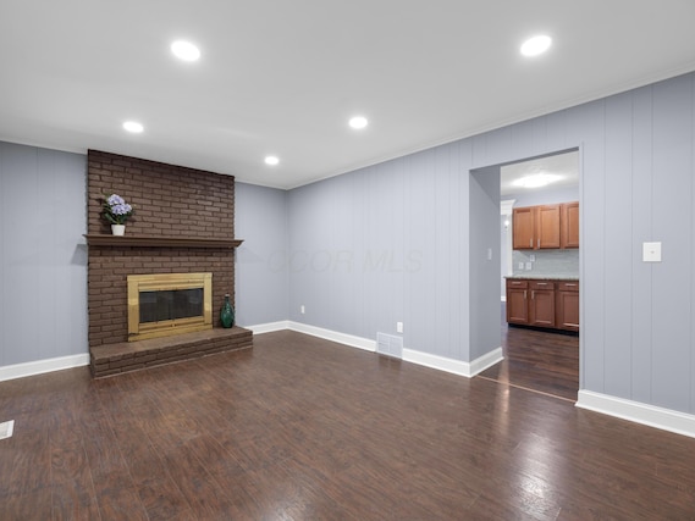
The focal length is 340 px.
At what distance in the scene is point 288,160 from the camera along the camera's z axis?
175 inches

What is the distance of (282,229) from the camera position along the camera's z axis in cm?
594

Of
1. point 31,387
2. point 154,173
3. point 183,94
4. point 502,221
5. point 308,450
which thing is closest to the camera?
point 308,450

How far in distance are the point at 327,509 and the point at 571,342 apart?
4649 mm

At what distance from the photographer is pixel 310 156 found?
429 centimetres

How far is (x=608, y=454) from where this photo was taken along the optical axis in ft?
6.95

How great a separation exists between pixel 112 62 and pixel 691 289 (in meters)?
4.17

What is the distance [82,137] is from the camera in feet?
11.5

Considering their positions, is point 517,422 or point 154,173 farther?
point 154,173

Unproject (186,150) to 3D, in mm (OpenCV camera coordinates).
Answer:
(-1926, -1313, 4025)

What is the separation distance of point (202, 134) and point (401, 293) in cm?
286

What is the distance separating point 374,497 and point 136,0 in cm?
279

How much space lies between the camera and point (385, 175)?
4.36m

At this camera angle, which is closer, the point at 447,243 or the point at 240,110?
the point at 240,110

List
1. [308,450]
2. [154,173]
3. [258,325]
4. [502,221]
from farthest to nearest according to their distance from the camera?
1. [502,221]
2. [258,325]
3. [154,173]
4. [308,450]

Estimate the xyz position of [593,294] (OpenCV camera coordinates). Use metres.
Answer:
(1.97, 0.27, 2.74)

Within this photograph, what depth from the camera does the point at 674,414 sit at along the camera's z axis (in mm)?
2383

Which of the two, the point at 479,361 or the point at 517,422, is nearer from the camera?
the point at 517,422

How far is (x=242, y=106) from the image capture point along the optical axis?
9.48 ft

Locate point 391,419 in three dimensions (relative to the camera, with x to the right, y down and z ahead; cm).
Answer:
(34, 122, 261)

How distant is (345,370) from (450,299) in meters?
1.39

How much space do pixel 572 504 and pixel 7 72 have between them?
4.30 meters

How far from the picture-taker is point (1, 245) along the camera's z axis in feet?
11.5
